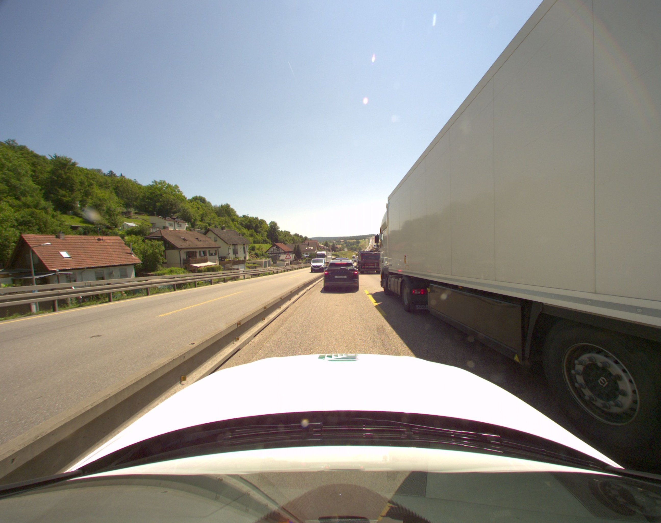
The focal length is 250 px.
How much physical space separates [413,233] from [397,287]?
2.73 metres

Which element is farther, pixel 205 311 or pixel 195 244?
pixel 195 244

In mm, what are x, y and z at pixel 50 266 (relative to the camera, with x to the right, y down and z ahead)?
(-34216, 786, 29692)

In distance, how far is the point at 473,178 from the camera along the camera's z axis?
356cm

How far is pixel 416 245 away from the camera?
6.24 metres

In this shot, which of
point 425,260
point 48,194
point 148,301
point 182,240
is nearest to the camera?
point 425,260

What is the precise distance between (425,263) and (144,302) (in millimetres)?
10628

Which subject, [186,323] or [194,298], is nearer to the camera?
[186,323]

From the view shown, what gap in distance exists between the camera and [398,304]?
8.65 metres

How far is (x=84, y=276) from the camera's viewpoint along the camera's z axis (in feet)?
109

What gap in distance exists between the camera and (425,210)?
5501 millimetres

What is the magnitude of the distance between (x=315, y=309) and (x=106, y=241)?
4646cm

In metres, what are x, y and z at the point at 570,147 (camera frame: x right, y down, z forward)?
(1.99, -0.93, 2.09)

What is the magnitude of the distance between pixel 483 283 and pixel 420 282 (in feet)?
10.8

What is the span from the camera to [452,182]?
13.9 ft

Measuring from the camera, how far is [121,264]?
121 ft

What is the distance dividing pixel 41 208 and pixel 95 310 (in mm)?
55991

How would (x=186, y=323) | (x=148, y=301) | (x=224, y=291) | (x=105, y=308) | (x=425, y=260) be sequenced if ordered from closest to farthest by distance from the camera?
(x=425, y=260)
(x=186, y=323)
(x=105, y=308)
(x=148, y=301)
(x=224, y=291)

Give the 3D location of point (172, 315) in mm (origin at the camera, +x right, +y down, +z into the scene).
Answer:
(-4800, 1603, 7294)

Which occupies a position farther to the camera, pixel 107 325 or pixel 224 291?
pixel 224 291

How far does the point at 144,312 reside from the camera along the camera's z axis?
7849 millimetres

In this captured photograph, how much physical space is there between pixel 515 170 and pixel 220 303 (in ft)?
31.7

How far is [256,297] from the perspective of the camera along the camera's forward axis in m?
10.7
